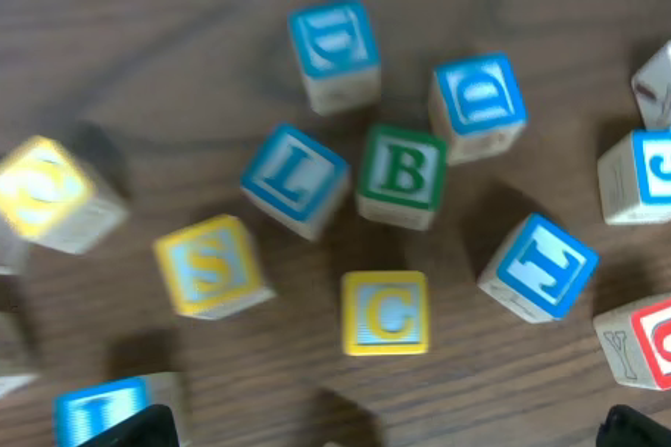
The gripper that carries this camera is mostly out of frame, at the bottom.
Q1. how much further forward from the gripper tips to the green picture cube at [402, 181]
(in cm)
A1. 10.6 centimetres or so.

